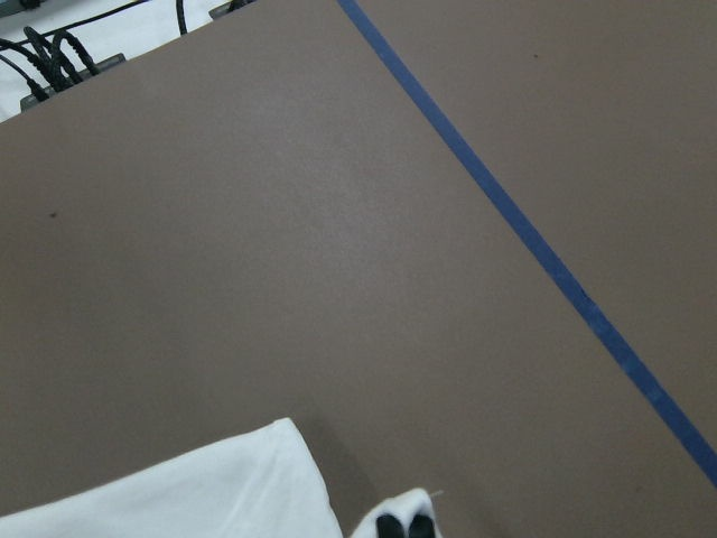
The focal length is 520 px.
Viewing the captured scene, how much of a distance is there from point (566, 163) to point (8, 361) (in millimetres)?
310

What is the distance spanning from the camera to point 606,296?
0.26 meters

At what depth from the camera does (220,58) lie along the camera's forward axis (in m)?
0.33

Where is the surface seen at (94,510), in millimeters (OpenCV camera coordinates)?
(-118, 108, 230)

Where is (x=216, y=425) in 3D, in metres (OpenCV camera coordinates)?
(-0.067, 0.074, 0.243)

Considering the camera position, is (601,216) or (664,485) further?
(601,216)

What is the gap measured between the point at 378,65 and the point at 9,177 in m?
0.23

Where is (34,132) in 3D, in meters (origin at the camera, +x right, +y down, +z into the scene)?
(-0.195, -0.081, 0.309)

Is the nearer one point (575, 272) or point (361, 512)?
point (361, 512)

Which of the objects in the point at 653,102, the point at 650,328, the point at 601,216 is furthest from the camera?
the point at 653,102

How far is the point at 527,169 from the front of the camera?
0.939 ft

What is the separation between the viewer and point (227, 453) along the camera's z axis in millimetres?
236

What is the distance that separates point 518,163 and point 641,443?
153 millimetres

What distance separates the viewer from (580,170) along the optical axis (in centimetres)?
28.5

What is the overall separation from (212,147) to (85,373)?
0.14 m

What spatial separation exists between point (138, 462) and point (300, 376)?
0.273 feet

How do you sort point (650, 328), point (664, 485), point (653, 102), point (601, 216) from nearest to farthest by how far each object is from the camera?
1. point (664, 485)
2. point (650, 328)
3. point (601, 216)
4. point (653, 102)

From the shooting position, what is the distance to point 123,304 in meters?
0.27

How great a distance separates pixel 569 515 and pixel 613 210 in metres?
0.15

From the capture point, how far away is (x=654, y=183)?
0.28 metres

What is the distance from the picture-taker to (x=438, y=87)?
30.9 centimetres

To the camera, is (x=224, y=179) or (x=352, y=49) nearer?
(x=224, y=179)

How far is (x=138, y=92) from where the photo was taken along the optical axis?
0.32 meters
